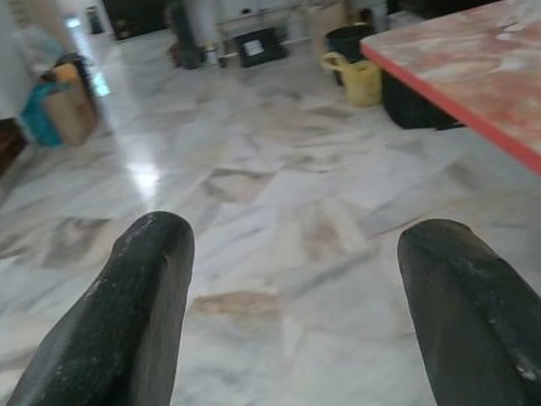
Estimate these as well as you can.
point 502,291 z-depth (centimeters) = 7.0
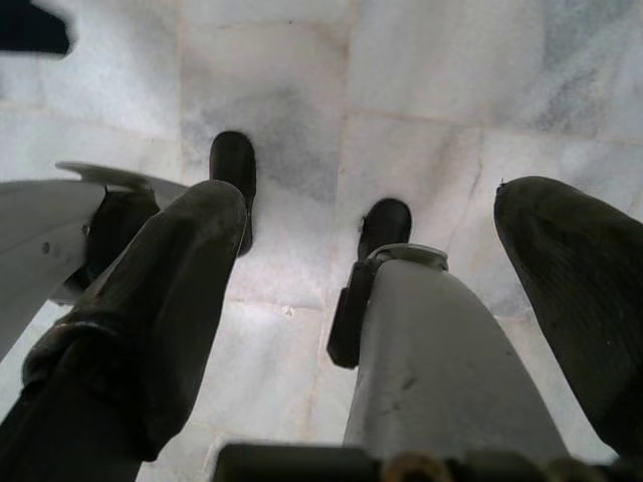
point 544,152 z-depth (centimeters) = 57.9
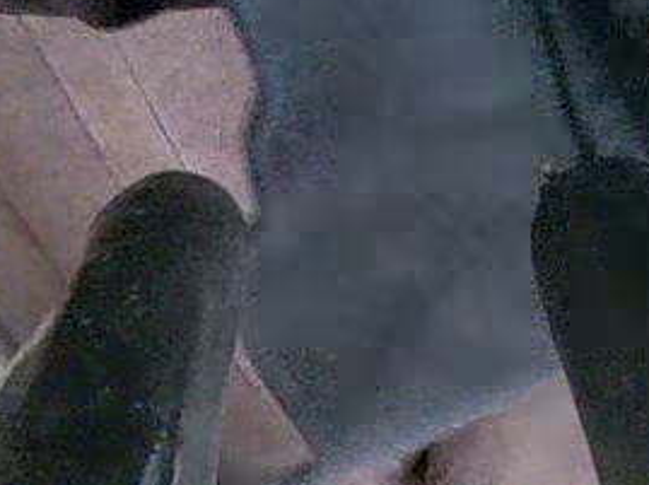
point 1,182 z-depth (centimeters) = 68.4
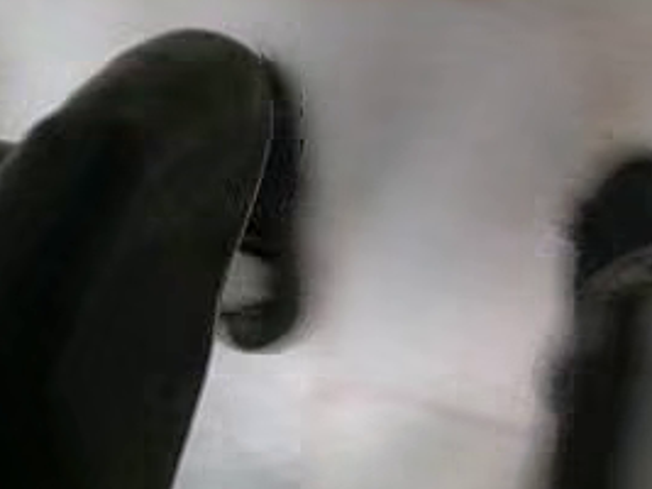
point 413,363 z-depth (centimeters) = 65.6
